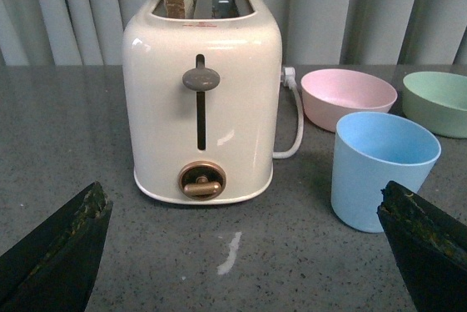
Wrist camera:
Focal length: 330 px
If a spotlight sweeping sideways lit the blue cup first and then the cream toaster, which way was it moving, right or left?
Answer: left
Seen from the camera, which direction should I sweep my arm to get from the blue cup over to the cream toaster: left or right?
Answer: left
On a centred gripper, which side is a bumper pad against the pink bowl at pixel (335, 93) least needed, left or right?
Answer: left
